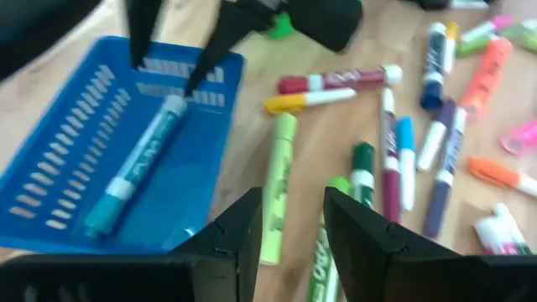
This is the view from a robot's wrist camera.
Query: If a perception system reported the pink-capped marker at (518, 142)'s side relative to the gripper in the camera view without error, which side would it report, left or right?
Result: right
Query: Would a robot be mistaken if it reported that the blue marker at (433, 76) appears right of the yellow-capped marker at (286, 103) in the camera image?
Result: no
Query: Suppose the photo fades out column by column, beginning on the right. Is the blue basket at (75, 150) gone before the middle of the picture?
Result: no
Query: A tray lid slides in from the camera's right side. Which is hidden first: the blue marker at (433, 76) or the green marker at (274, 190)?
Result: the blue marker
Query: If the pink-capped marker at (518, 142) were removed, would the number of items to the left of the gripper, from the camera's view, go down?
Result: no
